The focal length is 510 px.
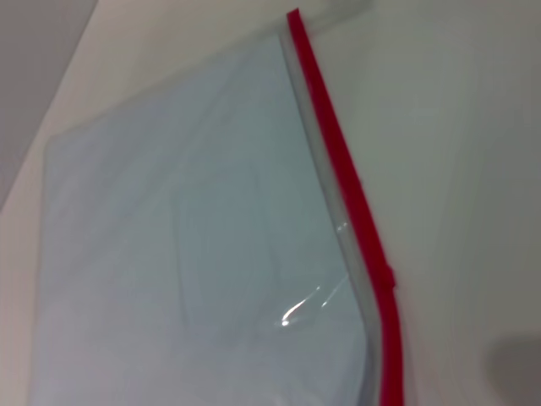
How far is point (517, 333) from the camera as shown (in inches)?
8.22

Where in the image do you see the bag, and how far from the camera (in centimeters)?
(186, 254), 30.8 centimeters

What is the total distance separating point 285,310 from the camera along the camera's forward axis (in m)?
0.26

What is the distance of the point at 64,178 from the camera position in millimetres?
394

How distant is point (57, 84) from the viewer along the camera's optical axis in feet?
1.45

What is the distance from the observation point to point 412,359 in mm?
222

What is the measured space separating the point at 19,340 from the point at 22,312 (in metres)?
0.02

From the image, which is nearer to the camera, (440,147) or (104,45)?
(440,147)

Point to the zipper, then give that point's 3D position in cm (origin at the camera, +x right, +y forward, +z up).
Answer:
(342, 173), at (4.3, 28.1, 1.7)

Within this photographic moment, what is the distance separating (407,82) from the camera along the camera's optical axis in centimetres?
28.7

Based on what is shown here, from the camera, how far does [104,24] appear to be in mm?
455

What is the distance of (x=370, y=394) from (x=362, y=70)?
181 mm

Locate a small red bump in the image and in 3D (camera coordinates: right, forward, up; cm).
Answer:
[389, 275], at (5.9, 24.4, -3.3)

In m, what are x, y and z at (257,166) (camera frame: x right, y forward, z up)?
(-0.005, 0.311, 0.024)

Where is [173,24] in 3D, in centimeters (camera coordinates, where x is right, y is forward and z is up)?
(-7.3, 41.5, 14.5)

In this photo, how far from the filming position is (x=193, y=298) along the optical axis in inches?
11.57

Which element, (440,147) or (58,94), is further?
(58,94)

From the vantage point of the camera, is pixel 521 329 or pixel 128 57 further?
pixel 128 57

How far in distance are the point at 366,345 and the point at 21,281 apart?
0.26 metres

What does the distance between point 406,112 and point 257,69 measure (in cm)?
11.5
